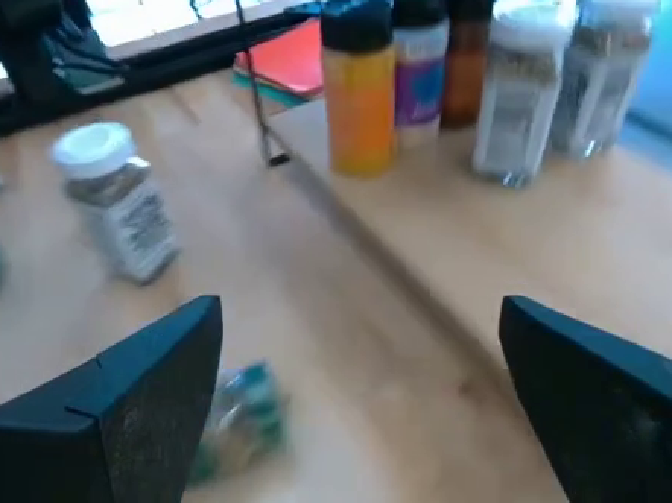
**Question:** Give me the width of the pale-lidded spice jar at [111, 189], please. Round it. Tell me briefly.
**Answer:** The pale-lidded spice jar at [111, 189]: about 5 centimetres.

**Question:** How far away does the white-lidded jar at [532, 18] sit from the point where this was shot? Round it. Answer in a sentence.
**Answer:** It's 27 centimetres away.

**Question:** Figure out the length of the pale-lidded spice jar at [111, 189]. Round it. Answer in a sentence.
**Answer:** My estimate is 11 centimetres.

